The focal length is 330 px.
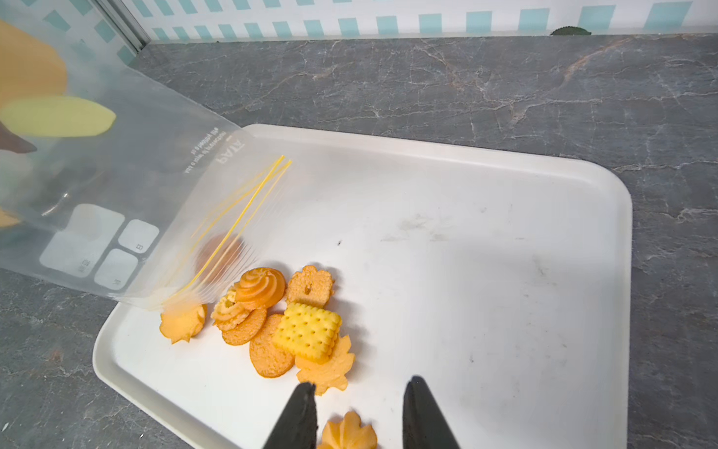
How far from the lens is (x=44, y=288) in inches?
14.20

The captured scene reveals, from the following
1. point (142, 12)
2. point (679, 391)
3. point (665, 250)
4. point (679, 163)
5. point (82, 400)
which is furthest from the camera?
point (142, 12)

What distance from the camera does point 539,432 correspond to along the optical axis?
7.59 inches

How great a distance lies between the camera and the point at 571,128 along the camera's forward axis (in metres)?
0.290

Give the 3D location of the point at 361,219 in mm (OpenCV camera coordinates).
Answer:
(2, -5, 296)

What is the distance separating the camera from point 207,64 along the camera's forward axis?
1.690ft

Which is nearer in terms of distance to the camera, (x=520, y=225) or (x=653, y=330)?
(x=653, y=330)

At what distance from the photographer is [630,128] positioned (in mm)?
276

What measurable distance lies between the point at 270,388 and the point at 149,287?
0.167 metres

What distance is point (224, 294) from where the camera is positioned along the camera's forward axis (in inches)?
11.50

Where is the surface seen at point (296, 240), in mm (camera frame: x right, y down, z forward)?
(-57, 13, 302)

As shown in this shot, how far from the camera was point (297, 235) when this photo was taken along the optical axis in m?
0.305

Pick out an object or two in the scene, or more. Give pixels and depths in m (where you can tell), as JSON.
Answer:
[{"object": "white tray", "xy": [504, 266], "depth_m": 0.244}, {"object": "bag", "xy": [45, 165]}]

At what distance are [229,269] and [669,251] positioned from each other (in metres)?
0.339

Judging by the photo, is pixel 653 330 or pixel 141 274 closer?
pixel 653 330

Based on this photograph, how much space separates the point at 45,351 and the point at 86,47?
54.2 cm

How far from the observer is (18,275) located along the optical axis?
38.3 cm

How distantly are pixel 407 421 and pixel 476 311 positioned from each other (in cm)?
16.0
